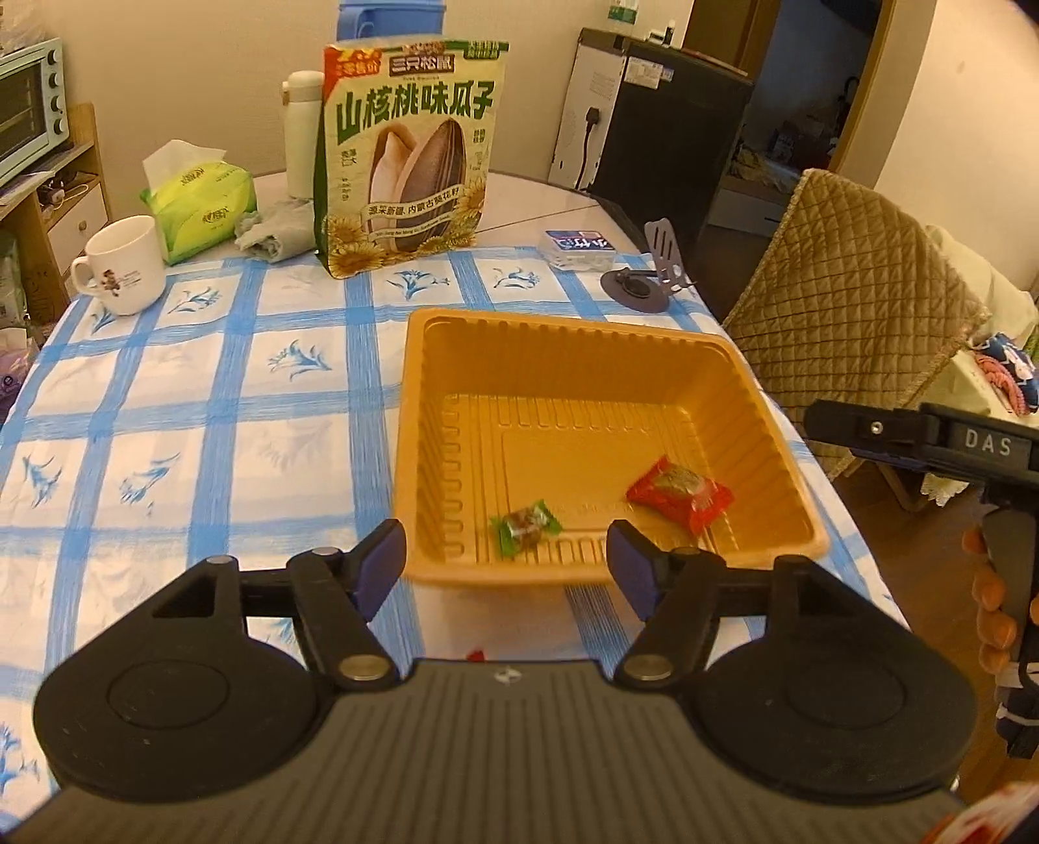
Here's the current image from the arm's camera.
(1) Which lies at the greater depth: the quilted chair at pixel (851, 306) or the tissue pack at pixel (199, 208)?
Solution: the quilted chair
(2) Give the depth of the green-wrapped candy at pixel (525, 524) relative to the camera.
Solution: 299 millimetres
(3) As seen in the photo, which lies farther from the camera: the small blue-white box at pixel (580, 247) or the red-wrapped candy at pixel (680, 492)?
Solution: the small blue-white box
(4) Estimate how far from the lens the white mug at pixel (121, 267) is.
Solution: 349 millimetres
